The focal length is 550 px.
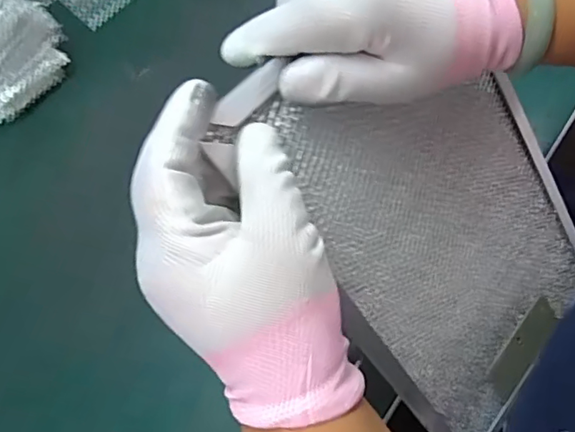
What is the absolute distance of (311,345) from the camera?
23.1 cm

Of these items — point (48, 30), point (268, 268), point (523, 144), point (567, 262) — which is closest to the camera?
point (268, 268)

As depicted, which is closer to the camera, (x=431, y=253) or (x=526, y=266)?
(x=431, y=253)

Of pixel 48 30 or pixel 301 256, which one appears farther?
pixel 48 30

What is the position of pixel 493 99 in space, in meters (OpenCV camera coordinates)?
(0.147, -0.083, 0.363)

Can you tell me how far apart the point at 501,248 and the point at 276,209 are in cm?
23.1

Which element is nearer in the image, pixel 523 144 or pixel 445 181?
pixel 445 181

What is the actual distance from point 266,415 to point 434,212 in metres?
0.17

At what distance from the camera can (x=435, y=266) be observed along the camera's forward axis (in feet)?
1.16

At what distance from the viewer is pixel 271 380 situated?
0.23 meters

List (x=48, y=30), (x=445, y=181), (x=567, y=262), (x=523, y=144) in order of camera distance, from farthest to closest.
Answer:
1. (x=48, y=30)
2. (x=567, y=262)
3. (x=523, y=144)
4. (x=445, y=181)

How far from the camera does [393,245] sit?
0.33 metres

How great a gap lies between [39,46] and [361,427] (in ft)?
1.51

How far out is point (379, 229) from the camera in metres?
0.32

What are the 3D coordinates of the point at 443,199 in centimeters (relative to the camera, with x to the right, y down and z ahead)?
(10.4, -1.0, 34.9)

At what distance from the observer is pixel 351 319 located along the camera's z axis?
31.7cm

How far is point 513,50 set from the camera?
269mm

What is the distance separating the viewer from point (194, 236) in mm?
228

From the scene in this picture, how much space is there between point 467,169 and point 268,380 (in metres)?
0.21

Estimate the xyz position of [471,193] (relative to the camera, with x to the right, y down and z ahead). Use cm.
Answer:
(13.0, -1.5, 36.3)

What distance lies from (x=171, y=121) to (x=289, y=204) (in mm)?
58

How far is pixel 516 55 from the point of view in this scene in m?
0.27

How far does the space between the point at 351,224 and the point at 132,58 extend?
1.148 feet
